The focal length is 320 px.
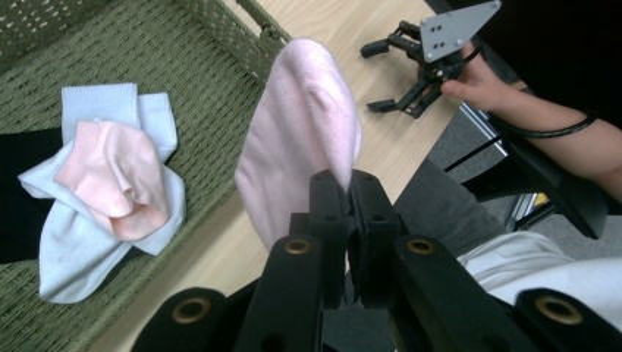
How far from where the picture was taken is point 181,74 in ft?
1.230

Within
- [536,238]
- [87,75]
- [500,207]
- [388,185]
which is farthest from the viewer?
[500,207]

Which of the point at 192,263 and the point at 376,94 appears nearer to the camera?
the point at 192,263

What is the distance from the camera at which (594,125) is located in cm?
46.8

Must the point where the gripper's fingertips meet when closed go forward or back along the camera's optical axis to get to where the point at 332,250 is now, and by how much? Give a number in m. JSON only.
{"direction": "back", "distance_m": 0.034}

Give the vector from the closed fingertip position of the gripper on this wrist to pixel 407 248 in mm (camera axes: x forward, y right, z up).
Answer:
(-42, 12, -9)

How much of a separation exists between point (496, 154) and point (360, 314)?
51.80 inches

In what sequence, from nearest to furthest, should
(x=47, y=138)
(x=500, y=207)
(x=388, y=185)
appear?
(x=47, y=138)
(x=388, y=185)
(x=500, y=207)

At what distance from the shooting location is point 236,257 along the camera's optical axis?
370 mm

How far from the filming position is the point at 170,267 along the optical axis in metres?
0.344

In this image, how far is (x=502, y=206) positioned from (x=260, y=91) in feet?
4.885

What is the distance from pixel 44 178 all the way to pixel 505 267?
1.921ft

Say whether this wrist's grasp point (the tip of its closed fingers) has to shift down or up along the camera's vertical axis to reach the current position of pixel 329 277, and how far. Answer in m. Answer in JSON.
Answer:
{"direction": "down", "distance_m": 0.019}

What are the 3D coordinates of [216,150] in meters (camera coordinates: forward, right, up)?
(0.375, -0.112, 0.030)

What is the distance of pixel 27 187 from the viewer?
28.8cm

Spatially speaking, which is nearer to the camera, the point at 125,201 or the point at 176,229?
the point at 125,201

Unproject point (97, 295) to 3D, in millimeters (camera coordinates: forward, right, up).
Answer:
(312, -211, -118)

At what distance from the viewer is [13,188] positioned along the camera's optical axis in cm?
29.1

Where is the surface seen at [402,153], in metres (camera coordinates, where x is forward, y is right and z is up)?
(0.473, 0.136, 0.034)

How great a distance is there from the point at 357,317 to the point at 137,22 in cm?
50.3

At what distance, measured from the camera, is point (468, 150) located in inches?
56.10

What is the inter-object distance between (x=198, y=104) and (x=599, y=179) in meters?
0.620

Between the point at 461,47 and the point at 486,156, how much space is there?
1258 millimetres

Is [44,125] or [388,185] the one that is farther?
[388,185]

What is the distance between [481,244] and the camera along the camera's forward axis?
20.97 inches

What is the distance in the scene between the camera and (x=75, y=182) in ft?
0.941

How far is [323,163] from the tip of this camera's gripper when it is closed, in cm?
1.4
